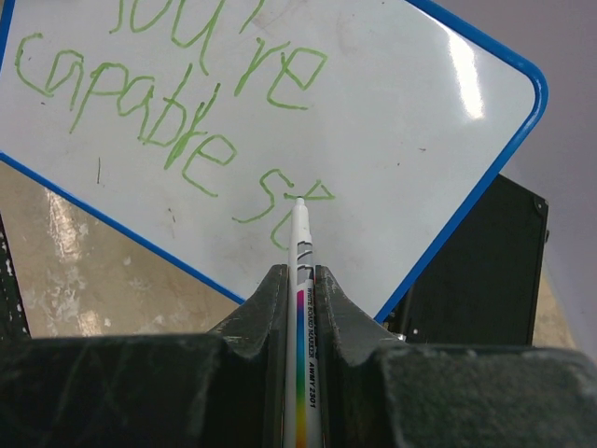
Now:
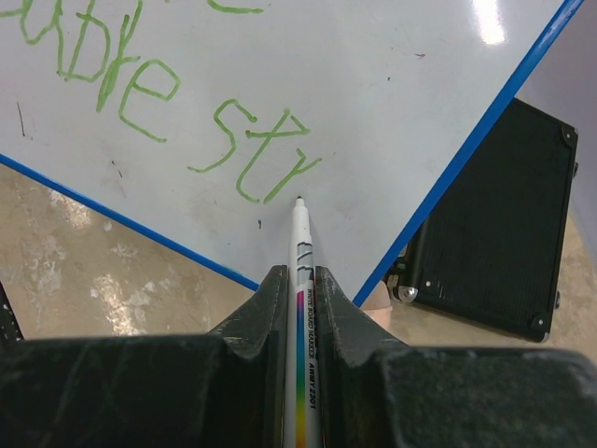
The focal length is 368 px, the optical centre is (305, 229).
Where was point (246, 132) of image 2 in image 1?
[284, 194]
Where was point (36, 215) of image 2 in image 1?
[64, 246]
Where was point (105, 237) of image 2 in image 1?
[124, 270]
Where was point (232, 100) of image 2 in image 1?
[276, 169]
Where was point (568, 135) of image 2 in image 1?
[539, 206]
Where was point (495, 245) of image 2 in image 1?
[477, 299]
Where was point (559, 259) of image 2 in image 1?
[534, 314]
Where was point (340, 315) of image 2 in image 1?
on the gripper
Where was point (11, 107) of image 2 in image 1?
[91, 158]
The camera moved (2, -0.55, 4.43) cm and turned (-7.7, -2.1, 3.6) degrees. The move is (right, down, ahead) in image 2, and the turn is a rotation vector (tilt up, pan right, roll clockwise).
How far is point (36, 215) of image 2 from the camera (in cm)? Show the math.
In image 1: (64, 246)
Lens distortion: small
With the camera's turn undone = (64, 246) rotated by (7.7, 2.1, -3.6) degrees = (83, 211)
Disparity in x = 83 − 36 = 47 px
Pixels from centre = 83 − 305 = -222 px
Depth = (focal length × move right − pixels from centre × move ahead) ÷ disparity = (368 × 2 − (-222) × 4.43) ÷ 47 = (736 − (-983.46)) ÷ 47 = 1719.46 ÷ 47 = 36.6 cm
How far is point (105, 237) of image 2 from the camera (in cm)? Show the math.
In image 1: (124, 270)
Lens distortion: small
With the camera's turn undone = (124, 270) rotated by (7.7, 2.1, -3.6) degrees = (143, 231)
Disparity in x = 143 − 105 = 38 px
Pixels from centre = 143 − 305 = -162 px
Depth = (focal length × move right − pixels from centre × move ahead) ÷ disparity = (368 × 2 − (-162) × 4.43) ÷ 38 = (736 − (-717.66)) ÷ 38 = 1453.66 ÷ 38 = 38.3 cm
